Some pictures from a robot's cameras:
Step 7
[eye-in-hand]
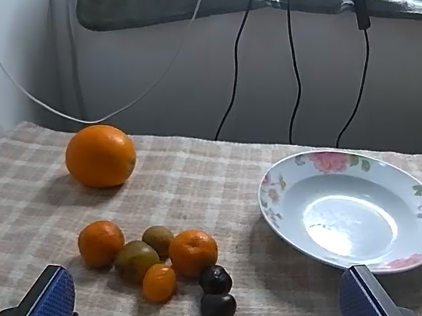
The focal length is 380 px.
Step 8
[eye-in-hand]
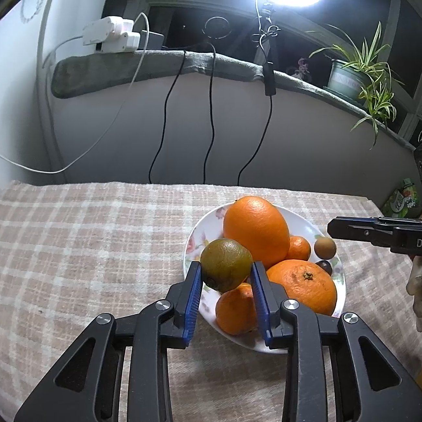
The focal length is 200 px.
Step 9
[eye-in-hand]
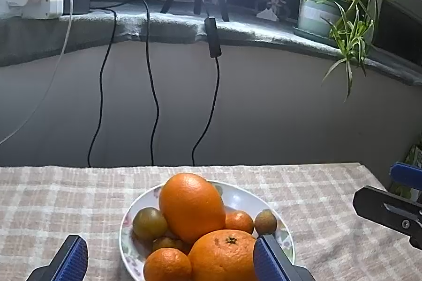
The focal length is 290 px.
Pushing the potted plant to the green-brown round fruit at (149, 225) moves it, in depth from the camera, closer
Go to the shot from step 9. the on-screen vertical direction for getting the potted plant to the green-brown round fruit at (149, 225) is down
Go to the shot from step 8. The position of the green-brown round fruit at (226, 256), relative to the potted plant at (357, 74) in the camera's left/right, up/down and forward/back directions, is 34.1 centimetres left, 39.2 centimetres down and 22.9 centimetres back.
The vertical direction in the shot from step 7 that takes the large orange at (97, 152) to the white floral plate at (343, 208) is down.
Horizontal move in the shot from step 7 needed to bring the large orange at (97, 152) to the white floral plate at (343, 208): right.
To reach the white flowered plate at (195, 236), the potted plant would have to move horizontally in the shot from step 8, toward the left.
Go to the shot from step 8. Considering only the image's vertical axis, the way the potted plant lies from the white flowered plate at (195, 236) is up.
